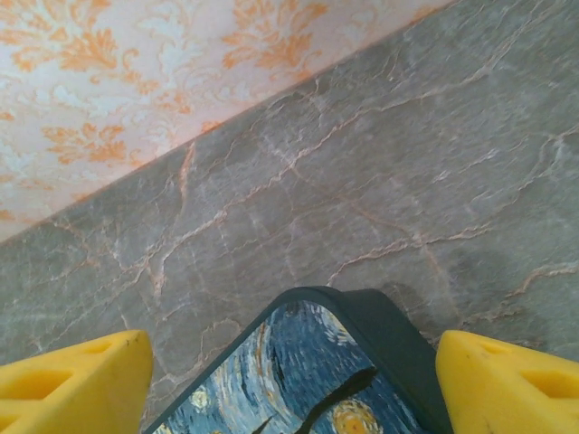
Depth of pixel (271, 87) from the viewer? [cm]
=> Roughly 21.2 centimetres
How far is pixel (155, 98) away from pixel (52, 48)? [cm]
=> Roughly 5.4 centimetres
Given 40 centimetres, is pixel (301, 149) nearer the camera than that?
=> Yes
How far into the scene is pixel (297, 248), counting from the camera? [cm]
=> Roughly 19.2 centimetres
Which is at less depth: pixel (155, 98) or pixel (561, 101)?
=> Pixel (561, 101)
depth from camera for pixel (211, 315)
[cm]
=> Roughly 21.0 centimetres
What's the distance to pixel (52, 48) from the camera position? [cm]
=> Roughly 15.7 centimetres
